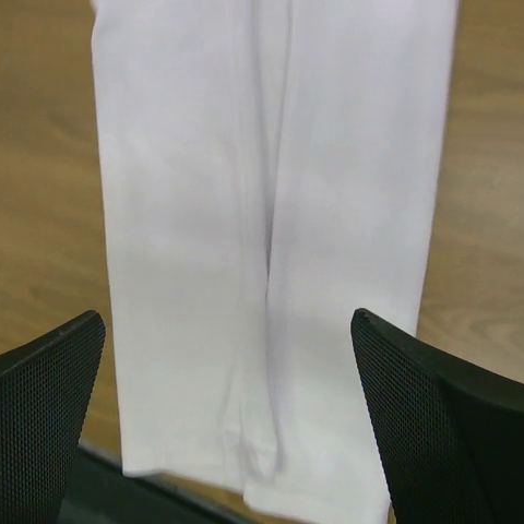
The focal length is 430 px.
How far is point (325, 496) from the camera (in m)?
0.287
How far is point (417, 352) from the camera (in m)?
0.102
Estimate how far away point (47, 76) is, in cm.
32.0
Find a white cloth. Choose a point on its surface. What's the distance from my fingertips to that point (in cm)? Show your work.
Where the fingertips would meet: at (224, 321), depth ~ 14.9 cm
White cloth: at (272, 130), depth ~ 27.4 cm
Ahead = object depth - fingertip depth = 27.4 - 14.9 = 12.5 cm
Right of the fingertips ~ 2.5 cm
Down from the fingertips ~ -10.5 cm
Total distance = sqrt(ahead**2 + right**2 + down**2) = sqrt(12.5**2 + 2.5**2 + (-10.5)**2) = 16.5 cm
